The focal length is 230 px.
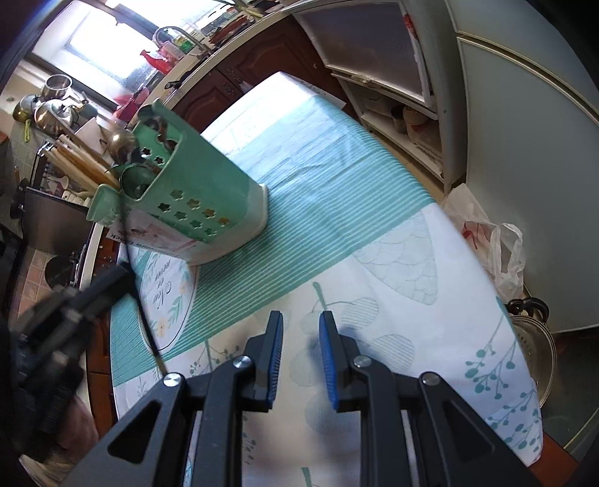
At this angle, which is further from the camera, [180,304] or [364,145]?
[180,304]

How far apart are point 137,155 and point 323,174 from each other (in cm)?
16.6

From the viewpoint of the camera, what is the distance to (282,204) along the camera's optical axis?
0.671 feet

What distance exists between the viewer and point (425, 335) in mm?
110

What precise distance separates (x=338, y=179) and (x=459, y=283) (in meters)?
0.123

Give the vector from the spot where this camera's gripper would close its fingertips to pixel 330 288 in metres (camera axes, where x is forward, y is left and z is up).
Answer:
(0.023, -0.019, 0.017)

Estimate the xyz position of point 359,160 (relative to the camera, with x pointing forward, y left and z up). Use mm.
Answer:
(175, -50, 82)

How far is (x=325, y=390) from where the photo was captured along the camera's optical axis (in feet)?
0.422

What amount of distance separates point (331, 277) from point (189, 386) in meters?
0.112

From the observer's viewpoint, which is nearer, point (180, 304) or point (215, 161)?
point (215, 161)

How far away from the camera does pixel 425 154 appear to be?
700 millimetres

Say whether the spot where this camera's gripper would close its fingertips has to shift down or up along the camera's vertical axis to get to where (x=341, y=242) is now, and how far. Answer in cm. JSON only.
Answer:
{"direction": "up", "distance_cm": 4.8}

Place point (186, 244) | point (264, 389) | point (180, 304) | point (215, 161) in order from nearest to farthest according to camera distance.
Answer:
point (264, 389), point (215, 161), point (186, 244), point (180, 304)

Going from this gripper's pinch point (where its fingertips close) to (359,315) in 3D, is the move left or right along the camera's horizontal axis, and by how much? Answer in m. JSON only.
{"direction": "right", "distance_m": 0.035}

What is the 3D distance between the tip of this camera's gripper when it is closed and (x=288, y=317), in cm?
3.5

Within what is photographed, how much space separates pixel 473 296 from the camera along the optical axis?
0.101 meters

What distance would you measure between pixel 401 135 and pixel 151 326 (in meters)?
1.017

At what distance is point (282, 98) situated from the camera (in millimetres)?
294

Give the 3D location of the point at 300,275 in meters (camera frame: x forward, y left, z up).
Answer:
(0.169, 0.000, -0.012)

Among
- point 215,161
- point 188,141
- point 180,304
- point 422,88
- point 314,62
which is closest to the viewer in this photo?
point 188,141

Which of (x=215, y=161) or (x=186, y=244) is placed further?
(x=186, y=244)

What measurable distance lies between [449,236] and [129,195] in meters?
0.232

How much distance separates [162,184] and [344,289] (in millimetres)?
145

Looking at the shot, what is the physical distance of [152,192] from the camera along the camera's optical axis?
0.136 m

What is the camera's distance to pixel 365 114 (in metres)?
0.909

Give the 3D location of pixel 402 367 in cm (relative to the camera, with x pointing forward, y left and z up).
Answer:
(11.0, -5.8, -6.1)

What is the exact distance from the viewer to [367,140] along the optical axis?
0.586 ft
